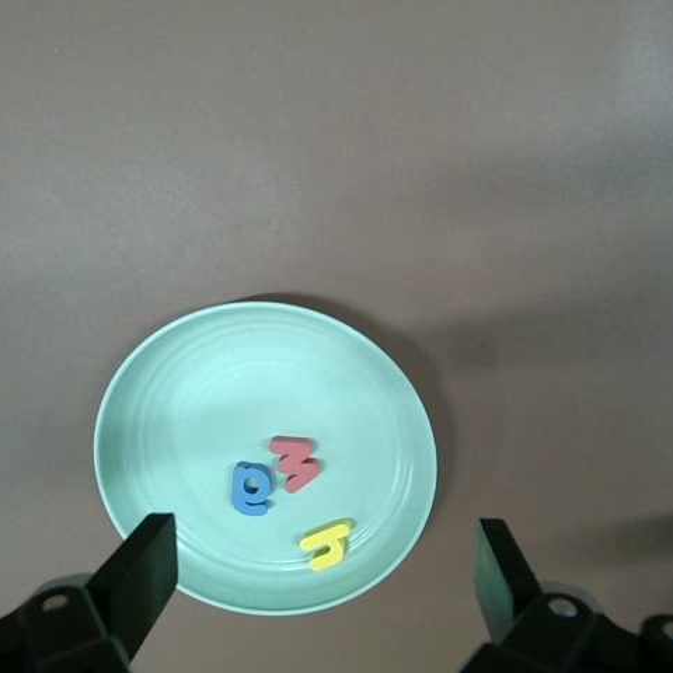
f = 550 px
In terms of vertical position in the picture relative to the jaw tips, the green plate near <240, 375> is further up.
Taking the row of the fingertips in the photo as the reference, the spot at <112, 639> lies below it.
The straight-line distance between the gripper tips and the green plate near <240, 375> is 17.6 cm.
